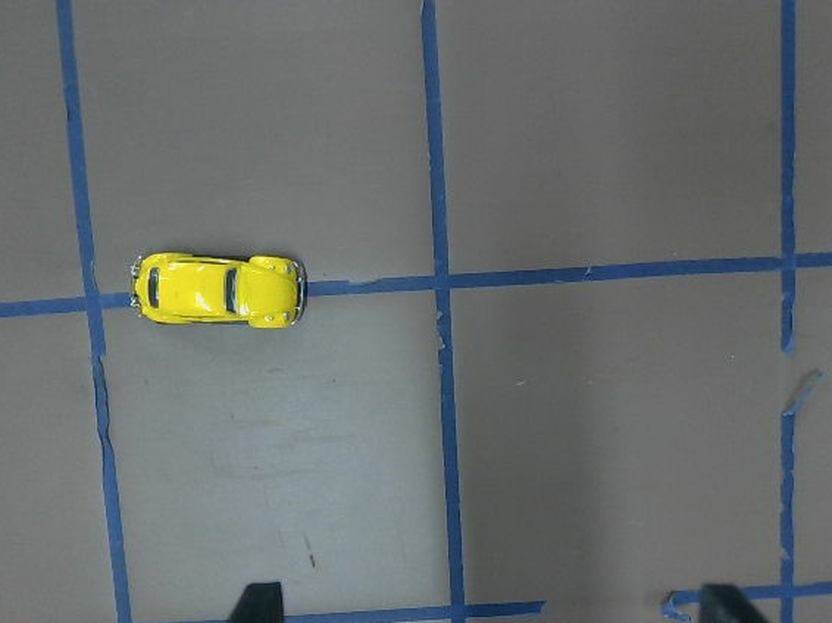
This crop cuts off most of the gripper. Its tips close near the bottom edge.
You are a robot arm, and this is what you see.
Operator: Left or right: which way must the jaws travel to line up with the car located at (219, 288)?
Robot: left
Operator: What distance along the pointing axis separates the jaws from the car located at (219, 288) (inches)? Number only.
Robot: 11.3
